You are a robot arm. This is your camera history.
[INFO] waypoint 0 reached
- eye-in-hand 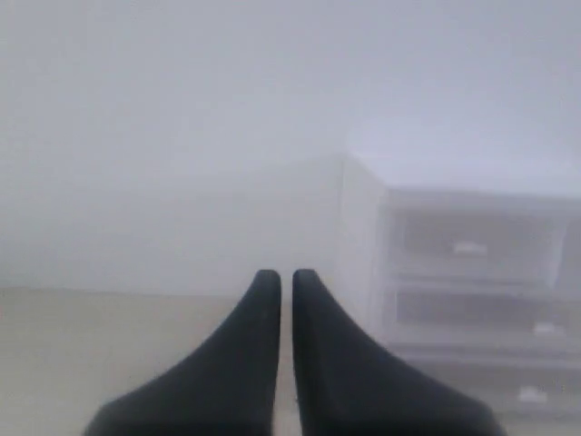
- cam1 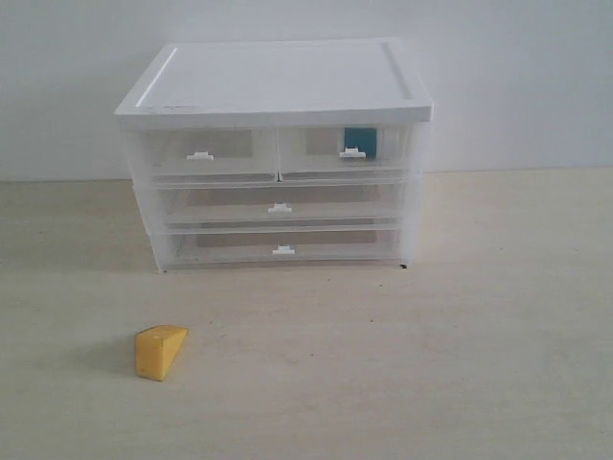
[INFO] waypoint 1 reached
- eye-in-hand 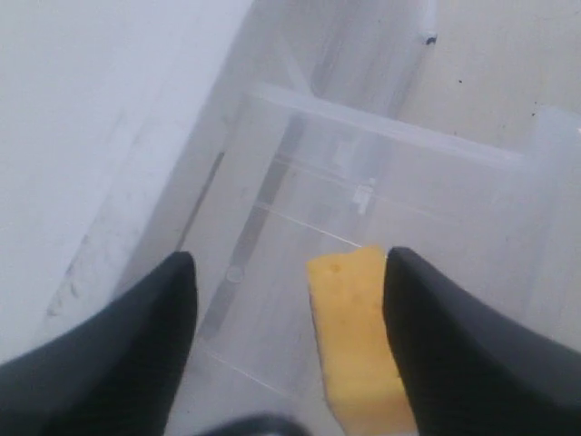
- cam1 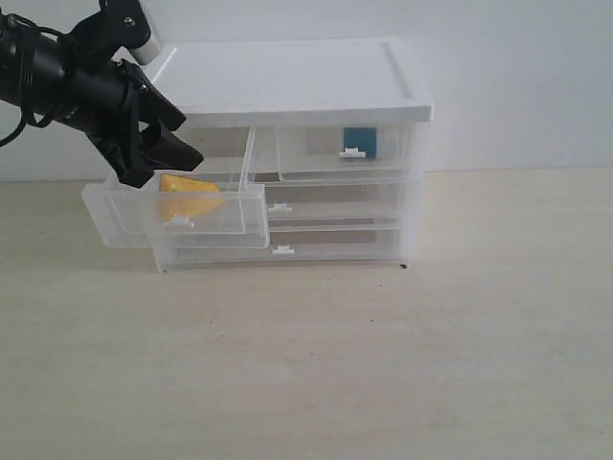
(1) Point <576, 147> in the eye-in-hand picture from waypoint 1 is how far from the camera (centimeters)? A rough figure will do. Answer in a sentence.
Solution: The camera depth at point <576, 147> in the eye-in-hand picture from waypoint 1 is 33 cm.
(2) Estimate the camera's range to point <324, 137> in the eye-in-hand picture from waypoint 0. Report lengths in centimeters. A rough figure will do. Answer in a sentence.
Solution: Along the camera's viewing axis, point <324, 137> in the eye-in-hand picture from waypoint 0 is 65 cm out.
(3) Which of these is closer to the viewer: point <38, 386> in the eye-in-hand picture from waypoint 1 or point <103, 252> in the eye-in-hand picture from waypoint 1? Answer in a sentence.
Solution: Between point <103, 252> in the eye-in-hand picture from waypoint 1 and point <38, 386> in the eye-in-hand picture from waypoint 1, the nearer to the camera turns out to be point <38, 386> in the eye-in-hand picture from waypoint 1.
